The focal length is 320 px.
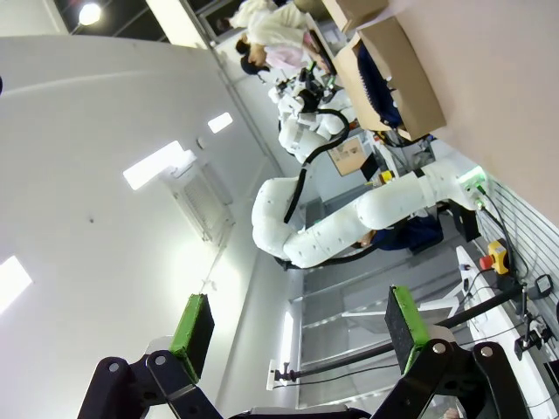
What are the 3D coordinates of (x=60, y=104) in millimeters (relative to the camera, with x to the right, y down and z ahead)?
(-1629, -831, 1867)

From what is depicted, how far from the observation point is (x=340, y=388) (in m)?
2.644

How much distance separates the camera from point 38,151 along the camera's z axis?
1583 mm

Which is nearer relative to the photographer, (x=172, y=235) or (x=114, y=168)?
(x=114, y=168)

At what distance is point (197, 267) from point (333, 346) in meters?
1.725

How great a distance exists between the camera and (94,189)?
1.958 m

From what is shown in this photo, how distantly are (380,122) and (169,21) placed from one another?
6.044m

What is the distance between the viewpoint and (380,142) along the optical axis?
8.053 feet

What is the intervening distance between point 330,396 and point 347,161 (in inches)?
96.50

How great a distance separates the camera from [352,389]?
101.42 inches

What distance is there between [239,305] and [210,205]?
109.9 centimetres

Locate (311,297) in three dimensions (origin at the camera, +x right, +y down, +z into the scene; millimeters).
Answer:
(407, 1043, 3980)

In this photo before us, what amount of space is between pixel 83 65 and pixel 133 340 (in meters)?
2.332

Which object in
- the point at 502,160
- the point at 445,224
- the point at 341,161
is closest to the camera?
the point at 502,160

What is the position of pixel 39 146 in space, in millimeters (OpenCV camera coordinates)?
(-1547, -450, 1602)

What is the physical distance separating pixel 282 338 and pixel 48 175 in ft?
8.956

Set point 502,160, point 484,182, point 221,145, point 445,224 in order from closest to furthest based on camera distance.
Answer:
point 502,160 < point 484,182 < point 445,224 < point 221,145

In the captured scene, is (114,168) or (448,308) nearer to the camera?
(448,308)

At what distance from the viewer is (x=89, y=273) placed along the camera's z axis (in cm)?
165.5

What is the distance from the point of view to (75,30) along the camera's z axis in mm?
3772

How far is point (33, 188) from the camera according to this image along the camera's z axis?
58.09 inches

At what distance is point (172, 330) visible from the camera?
206.3 centimetres

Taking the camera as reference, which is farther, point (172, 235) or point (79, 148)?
point (172, 235)
